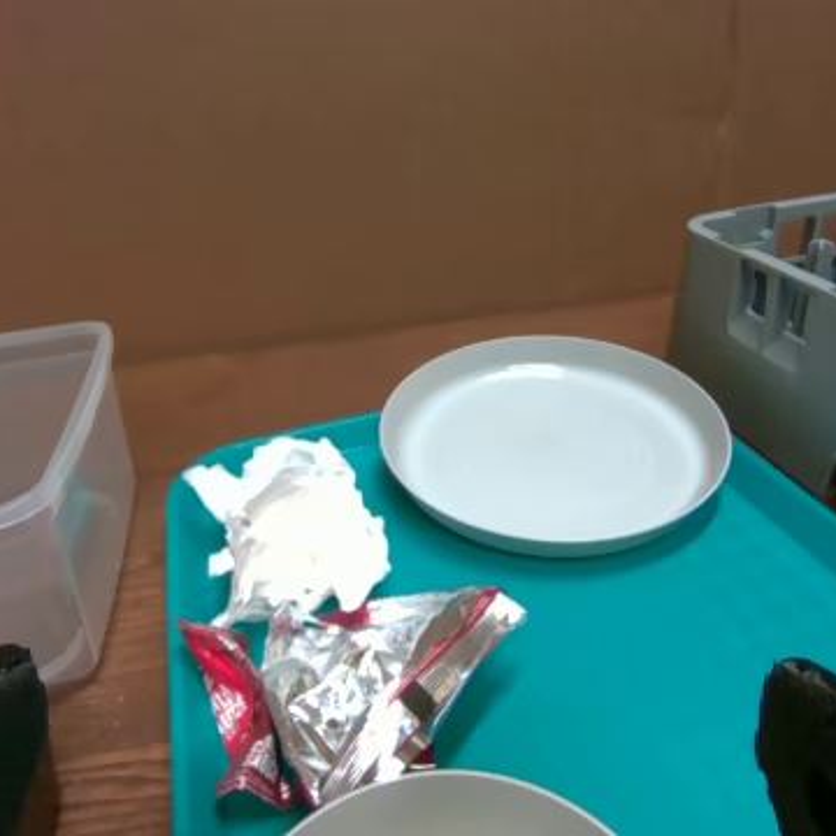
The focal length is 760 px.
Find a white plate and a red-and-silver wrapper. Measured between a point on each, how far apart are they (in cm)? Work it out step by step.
White plate: pixel (553, 440), depth ≈ 44.7 cm
Red-and-silver wrapper: pixel (368, 669), depth ≈ 27.5 cm
Gap across the image ≈ 12.9 cm
Depth gap = 44.7 − 27.5 = 17.2 cm
Distance = √(gap across the image² + depth gap²) = √(12.9² + 17.2²) = 21.5 cm
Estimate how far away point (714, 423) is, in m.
0.417
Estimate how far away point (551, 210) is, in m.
0.599
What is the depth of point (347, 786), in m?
0.237
